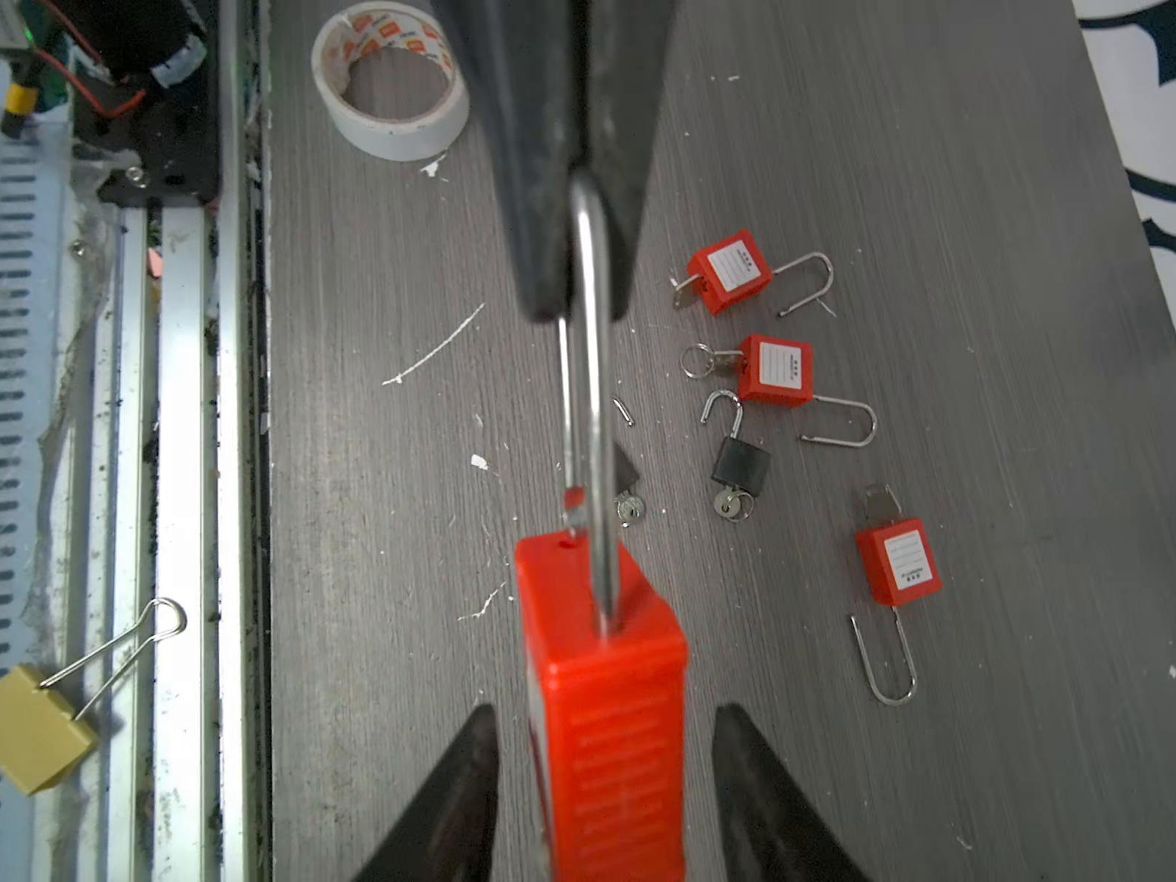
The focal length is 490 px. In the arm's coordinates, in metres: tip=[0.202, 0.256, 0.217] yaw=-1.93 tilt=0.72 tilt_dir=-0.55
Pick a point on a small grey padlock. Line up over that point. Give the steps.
Small grey padlock: at (743, 464)
Spot straight below the gripper: (605, 727)
Gap right in the picture ≈ 0.123 m
Gap up in the picture ≈ 0.092 m
Picture right, in the arm's axes = (cos(yaw), sin(yaw)) = (cos(-1.93), sin(-1.93)) = (-0.352, -0.936)
Picture up, in the arm's axes = (-sin(yaw), cos(yaw)) = (0.936, -0.352)
Move = gap right * picture right + gap up * picture up = 0.123 * (-0.352, -0.936) + 0.092 * (0.936, -0.352) = (0.043, -0.148) m
New position = tip + move = (0.202, 0.256) + (0.043, -0.148) = (0.245, 0.108) m
Distance to move = sqrt(0.043^2 + (-0.148)^2) = 0.154 m
Lined up before moving (within 0.02 m)? 0.154 >= 0.02, so no
